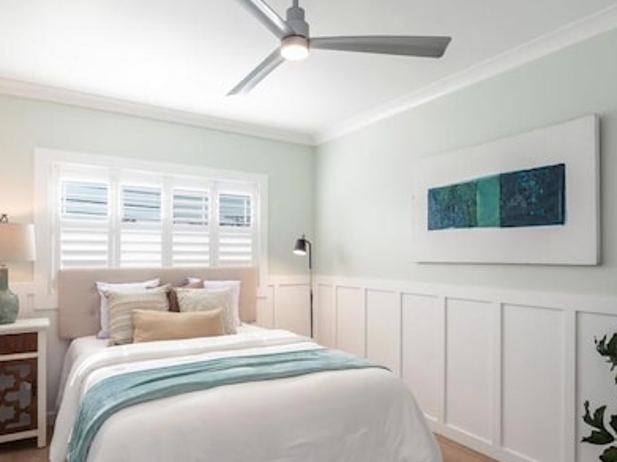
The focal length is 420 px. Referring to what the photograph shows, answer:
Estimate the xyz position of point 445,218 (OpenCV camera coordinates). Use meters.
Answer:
(1.02, -0.09, 3.19)

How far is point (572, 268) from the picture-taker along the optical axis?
250 cm

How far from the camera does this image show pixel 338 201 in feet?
14.4

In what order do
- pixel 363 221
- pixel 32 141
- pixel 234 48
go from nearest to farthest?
1. pixel 234 48
2. pixel 32 141
3. pixel 363 221

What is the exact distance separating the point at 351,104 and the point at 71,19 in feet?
7.22

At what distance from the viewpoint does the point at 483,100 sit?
3031mm

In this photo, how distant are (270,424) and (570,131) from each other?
2312 mm

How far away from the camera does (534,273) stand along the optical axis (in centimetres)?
268

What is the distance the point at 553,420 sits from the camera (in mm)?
2513

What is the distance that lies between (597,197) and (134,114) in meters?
3.50

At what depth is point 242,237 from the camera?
426 centimetres

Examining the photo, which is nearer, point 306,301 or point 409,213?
point 409,213

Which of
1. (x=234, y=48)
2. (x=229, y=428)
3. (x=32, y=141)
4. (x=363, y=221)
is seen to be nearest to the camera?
(x=229, y=428)

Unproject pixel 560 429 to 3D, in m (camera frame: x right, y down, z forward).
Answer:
(1.48, 1.18, 2.46)

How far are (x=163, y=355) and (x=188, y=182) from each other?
1976mm

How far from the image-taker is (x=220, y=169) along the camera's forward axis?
13.6 feet

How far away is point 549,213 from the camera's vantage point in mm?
2574

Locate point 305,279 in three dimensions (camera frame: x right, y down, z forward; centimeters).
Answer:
(-5, 55, 459)

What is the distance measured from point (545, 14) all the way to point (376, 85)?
1.22 metres

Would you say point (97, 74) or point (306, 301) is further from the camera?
point (306, 301)

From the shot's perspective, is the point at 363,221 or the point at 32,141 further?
the point at 363,221

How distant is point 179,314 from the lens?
2924mm

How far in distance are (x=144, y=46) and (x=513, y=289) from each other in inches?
111
